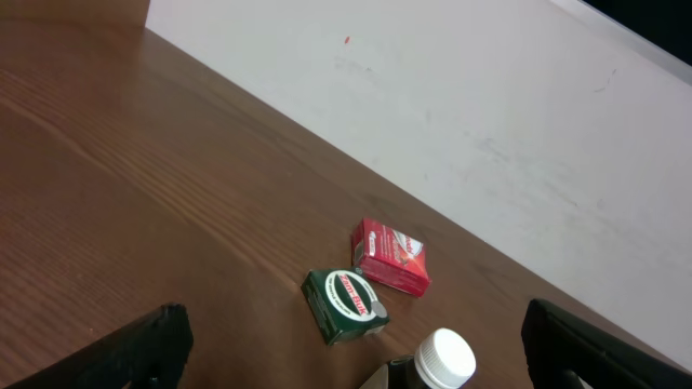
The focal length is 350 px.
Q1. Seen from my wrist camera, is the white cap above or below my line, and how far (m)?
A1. Down: 0.094 m.

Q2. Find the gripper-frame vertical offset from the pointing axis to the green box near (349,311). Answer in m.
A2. Down: 0.151 m.

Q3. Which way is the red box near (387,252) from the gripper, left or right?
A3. Right.

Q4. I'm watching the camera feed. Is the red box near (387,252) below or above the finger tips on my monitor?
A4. Above.

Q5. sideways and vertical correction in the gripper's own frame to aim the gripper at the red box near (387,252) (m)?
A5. Right: 0.041 m; down: 0.154 m.

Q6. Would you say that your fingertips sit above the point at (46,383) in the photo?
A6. Yes.

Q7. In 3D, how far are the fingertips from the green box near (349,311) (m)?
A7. Roughly 0.217 m.

